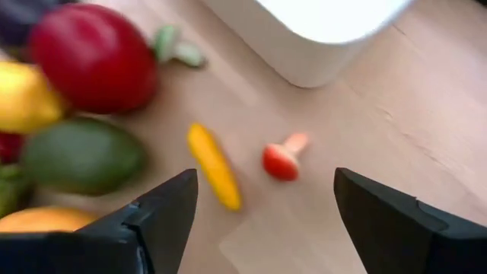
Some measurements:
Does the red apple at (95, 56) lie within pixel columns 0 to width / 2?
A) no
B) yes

B

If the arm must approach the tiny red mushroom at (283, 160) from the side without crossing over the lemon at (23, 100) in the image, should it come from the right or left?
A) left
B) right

B

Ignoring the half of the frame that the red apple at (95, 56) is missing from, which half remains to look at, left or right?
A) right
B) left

B

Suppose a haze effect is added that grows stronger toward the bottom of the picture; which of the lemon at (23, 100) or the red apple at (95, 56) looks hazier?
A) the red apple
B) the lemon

B

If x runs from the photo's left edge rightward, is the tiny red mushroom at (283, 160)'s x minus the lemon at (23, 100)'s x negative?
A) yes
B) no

B

